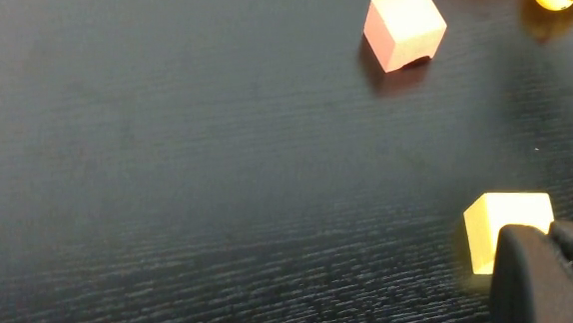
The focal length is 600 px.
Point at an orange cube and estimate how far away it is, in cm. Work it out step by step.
Position in the image: (405, 26)
Edge pixels: (368, 39), (440, 15)
Apparent size = √((440 - 368)² + (39 - 15)²) = 76 px
True size ≈ 5.2 cm
Depth = focal length × true size / apparent size = 600 × 5.2 / 76 = 41.1 cm
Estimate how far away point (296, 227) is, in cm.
35.7
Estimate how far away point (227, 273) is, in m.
0.34
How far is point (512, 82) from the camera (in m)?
0.42
